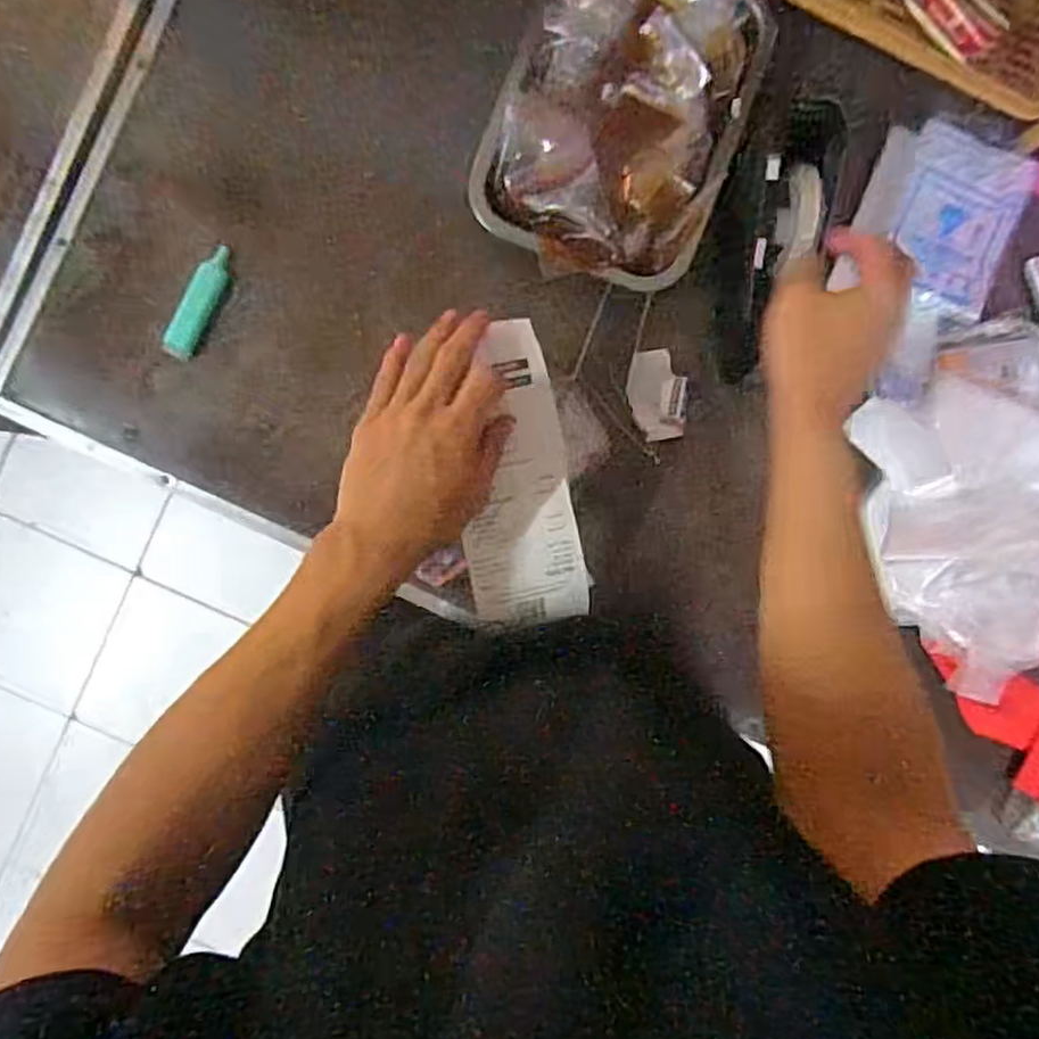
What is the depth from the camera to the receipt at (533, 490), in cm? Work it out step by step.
Edges: (492, 322), (546, 623)
Real span across the line of sight ~ 20.8 cm
Apparent span = sqrt((546 - 492)**2 + (623 - 322)**2) = 306 px
Focal length ~ 790 px
Depth = focal length * real span / apparent span = 790 * 20.8 / 306 = 53.7 cm
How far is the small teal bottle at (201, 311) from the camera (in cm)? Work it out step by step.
Edges: (227, 246), (172, 358)
Real span across the line of sight ~ 10.5 cm
Apparent span = sqrt((227 - 172)**2 + (358 - 246)**2) = 125 px
Depth = focal length * real span / apparent span = 790 * 10.5 / 125 = 66.4 cm
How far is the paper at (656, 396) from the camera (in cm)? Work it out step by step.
Edges: (656, 349), (656, 443)
Real span across the line of sight ~ 8.2 cm
Apparent span = 443 - 349 = 94 px
Depth = focal length * real span / apparent span = 790 * 8.2 / 94 = 68.9 cm
